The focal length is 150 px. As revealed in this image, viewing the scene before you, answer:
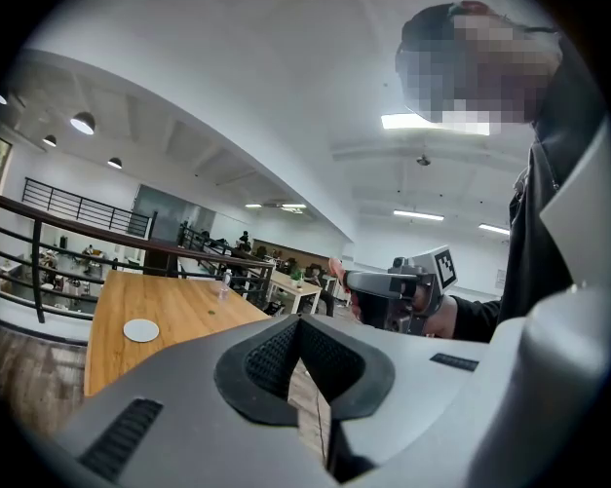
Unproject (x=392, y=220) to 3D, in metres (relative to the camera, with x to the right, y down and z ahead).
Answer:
(2.837, -0.769, 4.460)

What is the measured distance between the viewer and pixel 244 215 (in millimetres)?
6756

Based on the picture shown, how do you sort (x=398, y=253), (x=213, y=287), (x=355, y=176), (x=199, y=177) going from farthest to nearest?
(x=199, y=177) → (x=398, y=253) → (x=355, y=176) → (x=213, y=287)

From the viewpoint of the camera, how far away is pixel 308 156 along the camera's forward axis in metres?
2.247

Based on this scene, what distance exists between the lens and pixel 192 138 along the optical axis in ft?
10.158

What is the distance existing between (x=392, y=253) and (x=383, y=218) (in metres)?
1.195

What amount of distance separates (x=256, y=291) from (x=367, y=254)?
3.810 m

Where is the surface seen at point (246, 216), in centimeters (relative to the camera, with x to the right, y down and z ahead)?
(-286.0, -132.5, 679.4)

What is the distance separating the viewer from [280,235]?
646.0 centimetres

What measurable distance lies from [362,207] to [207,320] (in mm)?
4819

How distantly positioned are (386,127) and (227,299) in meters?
2.228

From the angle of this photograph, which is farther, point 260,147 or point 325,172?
point 325,172

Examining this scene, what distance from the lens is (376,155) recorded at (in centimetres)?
241.3

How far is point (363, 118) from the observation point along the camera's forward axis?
1.824 m

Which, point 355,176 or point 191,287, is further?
point 355,176

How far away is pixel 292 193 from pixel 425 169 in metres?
2.691

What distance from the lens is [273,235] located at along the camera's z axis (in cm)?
661.3

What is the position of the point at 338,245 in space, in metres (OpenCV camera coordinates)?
(1.200, 0.071, 5.308)

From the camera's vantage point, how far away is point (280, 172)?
1.796 m

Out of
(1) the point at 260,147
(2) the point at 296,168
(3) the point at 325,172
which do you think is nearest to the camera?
(1) the point at 260,147

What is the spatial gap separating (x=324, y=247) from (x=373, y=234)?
6.072 ft

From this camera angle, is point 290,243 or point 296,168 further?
point 290,243

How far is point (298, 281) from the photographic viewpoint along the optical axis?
7.157 feet
